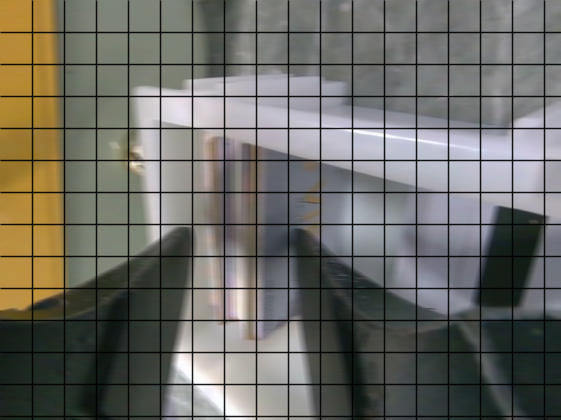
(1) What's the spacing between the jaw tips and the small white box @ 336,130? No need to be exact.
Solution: 8 centimeters
